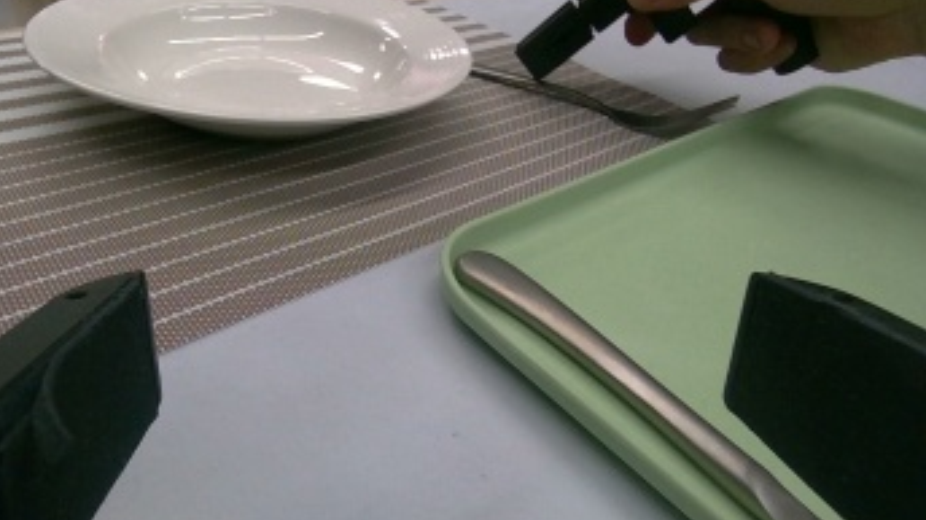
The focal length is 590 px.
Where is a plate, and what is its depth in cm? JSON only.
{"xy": [248, 47], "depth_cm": 34.2}
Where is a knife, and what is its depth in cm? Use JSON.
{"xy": [633, 381], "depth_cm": 16.9}
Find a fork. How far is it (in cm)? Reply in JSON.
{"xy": [642, 119], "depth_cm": 34.0}
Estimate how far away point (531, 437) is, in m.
0.16
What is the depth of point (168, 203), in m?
0.23
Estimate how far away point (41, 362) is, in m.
0.06
